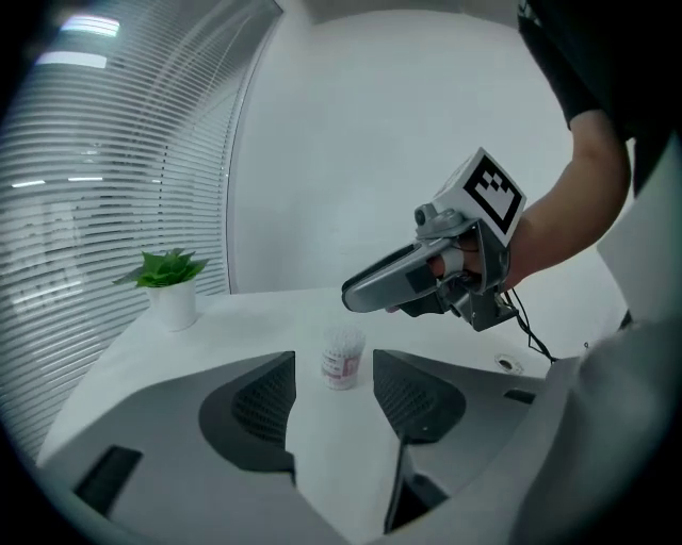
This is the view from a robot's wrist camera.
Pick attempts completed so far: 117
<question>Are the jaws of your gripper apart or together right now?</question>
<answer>My gripper is open, with a gap between its two jaws.</answer>
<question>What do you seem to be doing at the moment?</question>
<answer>I seem to be reaching to grasp the small container of cotton swabs on the white table.</answer>
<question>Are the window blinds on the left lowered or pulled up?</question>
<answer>The blinds are lowered, covering the window area.</answer>
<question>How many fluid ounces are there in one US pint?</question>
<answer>There are 16 US fluid ounces in one US pint.</answer>
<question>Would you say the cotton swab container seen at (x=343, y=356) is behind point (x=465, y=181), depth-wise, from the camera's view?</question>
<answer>Yes.</answer>
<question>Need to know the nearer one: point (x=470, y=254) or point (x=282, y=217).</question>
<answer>Point (x=470, y=254).</answer>
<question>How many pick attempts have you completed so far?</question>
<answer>117 pick attempts</answer>
